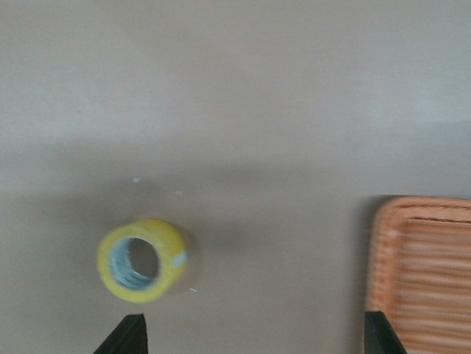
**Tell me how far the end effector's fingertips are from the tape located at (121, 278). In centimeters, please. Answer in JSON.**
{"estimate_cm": 40.7}

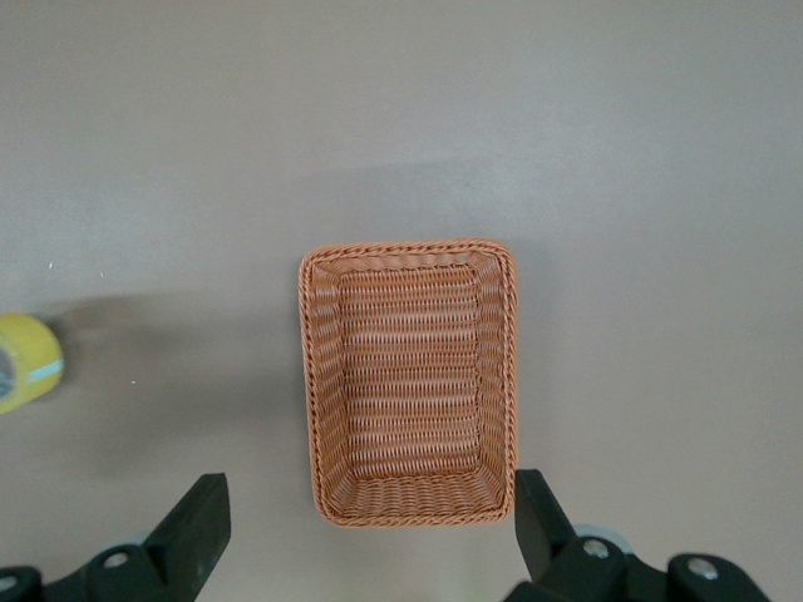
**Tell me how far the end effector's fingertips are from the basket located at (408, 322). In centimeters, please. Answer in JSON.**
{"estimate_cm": 44.2}

